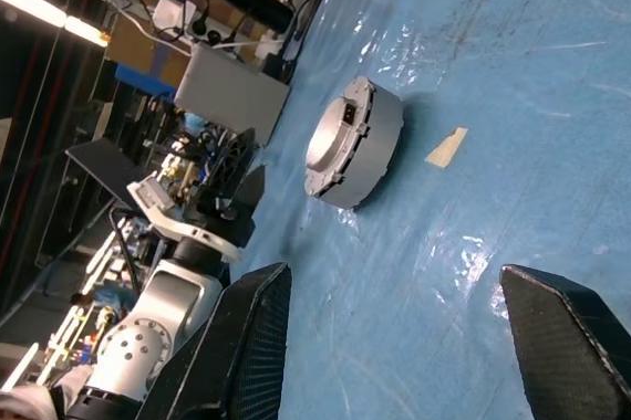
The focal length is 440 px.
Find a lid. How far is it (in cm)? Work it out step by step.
Position in the image: (332, 137)
Endpoints: (328, 202), (379, 86)
Span in the image = sqrt((379 - 328)^2 + (202 - 86)^2) = 127 px
Physical span ≈ 8.5 cm
Depth = focal length * physical span / span in the image = 440 * 8.5 / 127 = 29.4 cm
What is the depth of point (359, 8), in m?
0.569
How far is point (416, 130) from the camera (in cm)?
29.4
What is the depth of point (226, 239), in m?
0.417
